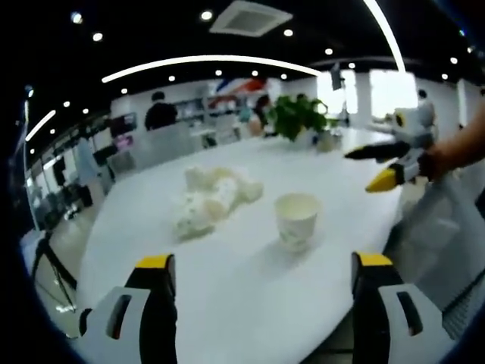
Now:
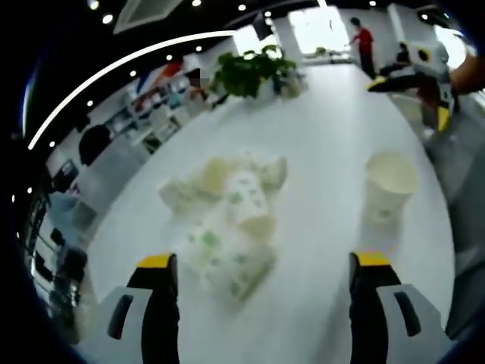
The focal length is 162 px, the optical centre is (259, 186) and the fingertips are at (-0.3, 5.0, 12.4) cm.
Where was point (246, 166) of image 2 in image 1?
[235, 177]
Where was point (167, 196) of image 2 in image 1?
[189, 175]
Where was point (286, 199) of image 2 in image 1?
[249, 211]
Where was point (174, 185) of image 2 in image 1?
[195, 170]
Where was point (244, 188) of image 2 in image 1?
[223, 187]
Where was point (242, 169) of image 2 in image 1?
[231, 177]
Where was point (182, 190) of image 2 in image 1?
[198, 177]
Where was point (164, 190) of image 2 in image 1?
[188, 171]
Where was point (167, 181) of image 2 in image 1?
[193, 167]
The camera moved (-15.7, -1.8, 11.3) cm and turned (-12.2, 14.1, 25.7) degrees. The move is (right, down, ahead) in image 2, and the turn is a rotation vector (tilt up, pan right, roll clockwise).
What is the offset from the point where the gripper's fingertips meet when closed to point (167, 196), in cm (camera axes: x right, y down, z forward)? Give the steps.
Match in image 1: (189, 175)
Lens distortion: too large to triangulate
Depth ≈ 28.6 cm
Right of the camera ≈ -18.3 cm
Down from the camera ≈ 1.9 cm
From the fingertips = (right, down, depth) - fingertips = (-18.3, 1.9, 28.6) - (-0.3, 5.0, 12.4) = (-18.0, -3.1, 16.2) cm
If I closed now, would that point be between the fingertips? no
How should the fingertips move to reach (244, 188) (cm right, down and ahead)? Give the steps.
Match in image 1: (223, 187)
Lens distortion: small
Corrected for the turn = (223, 187) rotated by (12.2, -14.1, -25.7) degrees = (175, 178)
Disparity in x = 175 - 244 = -69 px
Pixels from centre = 175 - 259 = -84 px
Depth = (focal length × move right - pixels from centre × move ahead) / disparity = (162 × (-15.7) - (-84) × 11.3) / (-69) = (-2543.4 - (-949.2)) / (-69) = -1594.2 / (-69) = 23.1 cm
Right of the camera = (x - centre x) × depth / focal length = (244 - 259) × 23.1 / 162 = -2.1 cm
Down from the camera = (y - centre y) × depth / focal length = (188 - 186) × 23.1 / 162 = 0.3 cm
From the fingertips = (right, down, depth) - fingertips = (-2.1, 0.3, 23.1) - (-0.3, 5.0, 12.4) = (-1.8, -4.7, 10.7) cm
If I closed now, would that point be between the fingertips? no
